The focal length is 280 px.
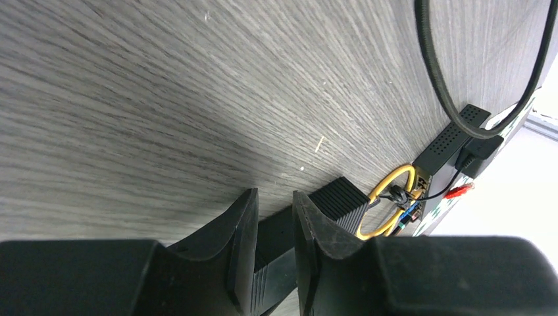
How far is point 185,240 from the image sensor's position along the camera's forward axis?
2.98 inches

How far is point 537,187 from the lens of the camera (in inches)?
30.75

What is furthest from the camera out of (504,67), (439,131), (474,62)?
(504,67)

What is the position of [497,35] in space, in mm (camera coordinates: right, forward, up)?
(198, 255, 112)

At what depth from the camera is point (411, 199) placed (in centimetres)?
32.8

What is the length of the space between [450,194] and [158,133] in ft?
1.383

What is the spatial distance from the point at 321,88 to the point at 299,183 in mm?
63

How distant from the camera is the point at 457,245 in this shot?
0.033m

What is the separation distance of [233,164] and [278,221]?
0.061 meters

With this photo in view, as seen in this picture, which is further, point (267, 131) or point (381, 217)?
point (381, 217)

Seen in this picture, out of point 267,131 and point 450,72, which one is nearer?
point 267,131

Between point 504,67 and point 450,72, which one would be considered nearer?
point 450,72

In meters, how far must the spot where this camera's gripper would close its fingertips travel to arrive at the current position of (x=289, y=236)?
0.037

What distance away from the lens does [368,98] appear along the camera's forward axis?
173mm

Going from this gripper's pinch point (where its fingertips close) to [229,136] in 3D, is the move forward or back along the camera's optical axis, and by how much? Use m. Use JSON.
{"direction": "back", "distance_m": 0.029}

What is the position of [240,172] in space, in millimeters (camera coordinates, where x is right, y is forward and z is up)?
(-19, 137, -6)

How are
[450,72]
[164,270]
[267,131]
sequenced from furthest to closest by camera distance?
1. [450,72]
2. [267,131]
3. [164,270]

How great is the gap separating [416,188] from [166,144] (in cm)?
32.6

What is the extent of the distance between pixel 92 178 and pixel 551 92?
891 millimetres

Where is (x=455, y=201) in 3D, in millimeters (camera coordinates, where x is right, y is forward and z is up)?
(497, 796, -122)

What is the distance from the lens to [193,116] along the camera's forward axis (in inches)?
4.05

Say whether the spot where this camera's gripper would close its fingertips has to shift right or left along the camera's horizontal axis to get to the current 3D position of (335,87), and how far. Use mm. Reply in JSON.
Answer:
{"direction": "right", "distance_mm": 32}

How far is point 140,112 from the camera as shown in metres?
0.090

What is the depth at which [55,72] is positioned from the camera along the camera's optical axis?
70 mm

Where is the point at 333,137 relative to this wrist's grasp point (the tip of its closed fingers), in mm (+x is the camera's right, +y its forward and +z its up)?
(37, 25, 31)

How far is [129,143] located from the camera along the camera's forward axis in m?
0.093

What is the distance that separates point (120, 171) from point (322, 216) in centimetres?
7.2
